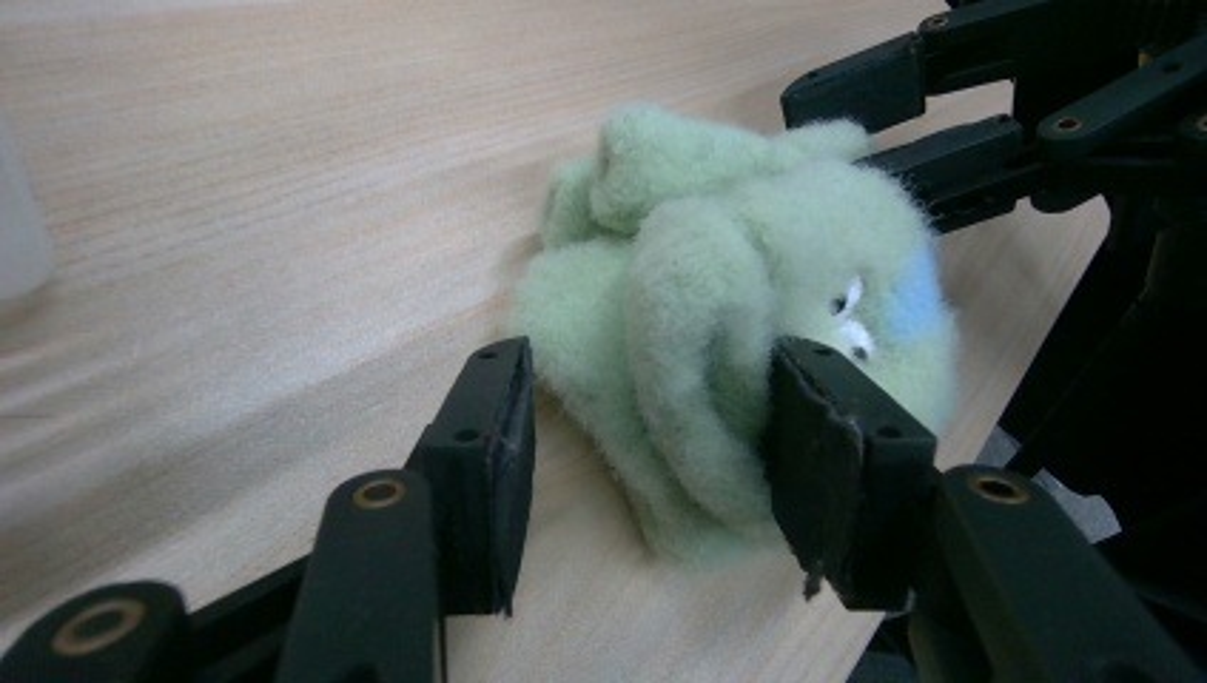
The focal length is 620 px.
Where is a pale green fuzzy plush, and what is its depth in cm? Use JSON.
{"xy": [718, 229], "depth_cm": 10.0}
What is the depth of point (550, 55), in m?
0.168
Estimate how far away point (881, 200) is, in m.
0.114
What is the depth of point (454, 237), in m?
0.130
